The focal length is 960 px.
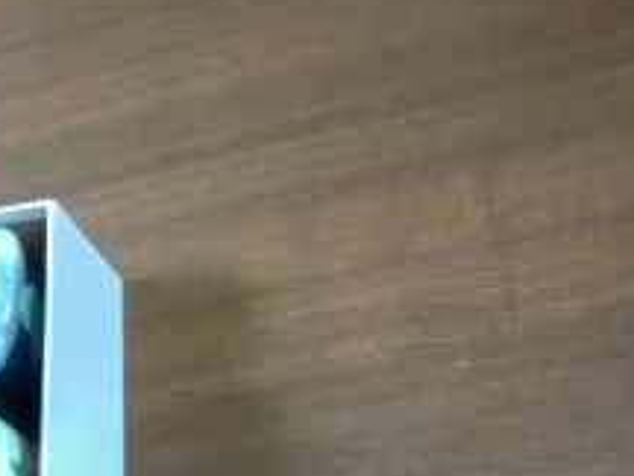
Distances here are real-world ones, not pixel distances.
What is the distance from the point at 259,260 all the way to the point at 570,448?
0.19 metres

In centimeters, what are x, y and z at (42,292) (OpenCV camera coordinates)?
(-14.1, 2.8, 48.4)

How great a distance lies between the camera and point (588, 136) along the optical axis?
557 millimetres

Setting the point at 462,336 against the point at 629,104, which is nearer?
the point at 462,336

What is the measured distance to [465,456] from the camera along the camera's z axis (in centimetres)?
49.1

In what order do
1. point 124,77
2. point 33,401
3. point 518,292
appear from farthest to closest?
point 124,77, point 518,292, point 33,401

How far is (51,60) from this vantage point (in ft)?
2.15

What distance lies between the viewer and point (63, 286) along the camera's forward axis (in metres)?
0.47

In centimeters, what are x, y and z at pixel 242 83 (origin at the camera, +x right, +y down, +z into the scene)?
(-5.0, -10.2, 61.9)

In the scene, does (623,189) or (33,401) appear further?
(623,189)

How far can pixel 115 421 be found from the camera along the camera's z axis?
51.5cm

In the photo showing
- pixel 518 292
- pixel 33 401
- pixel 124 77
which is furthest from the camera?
pixel 124 77

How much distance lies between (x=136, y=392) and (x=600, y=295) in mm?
254

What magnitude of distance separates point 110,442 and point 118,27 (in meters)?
0.30

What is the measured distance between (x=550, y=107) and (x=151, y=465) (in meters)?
0.30

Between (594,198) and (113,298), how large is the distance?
0.27 m

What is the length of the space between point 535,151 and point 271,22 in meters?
0.20

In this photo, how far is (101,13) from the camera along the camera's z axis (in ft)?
2.20

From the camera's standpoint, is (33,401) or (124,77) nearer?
(33,401)

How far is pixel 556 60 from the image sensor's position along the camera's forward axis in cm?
58.2

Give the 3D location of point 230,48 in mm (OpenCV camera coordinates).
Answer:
(-59, -128, 633)

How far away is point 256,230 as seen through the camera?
0.57 meters

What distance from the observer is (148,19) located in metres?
0.66
